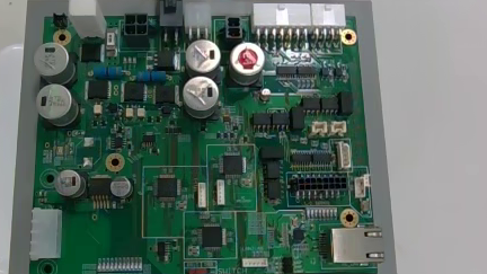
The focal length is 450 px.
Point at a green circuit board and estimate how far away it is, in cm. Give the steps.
Position in the image: (233, 191)
Opposite edges: (36, 150), (365, 141)
Size in the image = √((365 - 36)² + (150 - 141)²) = 329 px
Real size ≈ 16.7 cm
Depth = focal length × real size / size in the image = 450 × 16.7 / 329 = 22.8 cm
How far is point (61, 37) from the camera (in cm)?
23.5
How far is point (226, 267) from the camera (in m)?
0.21
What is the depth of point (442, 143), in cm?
38.6
